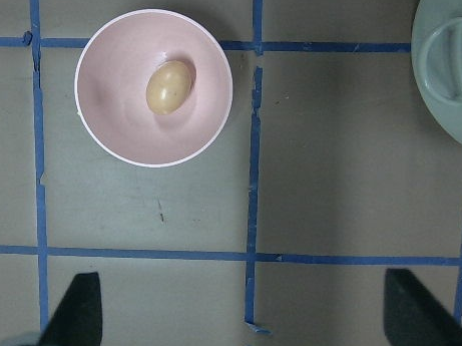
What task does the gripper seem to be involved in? Possibly picking or placing an egg-like object
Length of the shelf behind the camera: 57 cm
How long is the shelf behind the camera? 57 cm
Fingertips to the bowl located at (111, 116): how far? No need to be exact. Around 34 cm, I'd say.
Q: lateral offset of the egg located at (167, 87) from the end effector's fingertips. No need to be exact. My estimate is 5 cm to the left.
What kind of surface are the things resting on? They are on a flat grey surface marked with a grid of blue tape.
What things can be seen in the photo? Pink bowl, egg-like object, pale green dish, blue tape, gripper tips
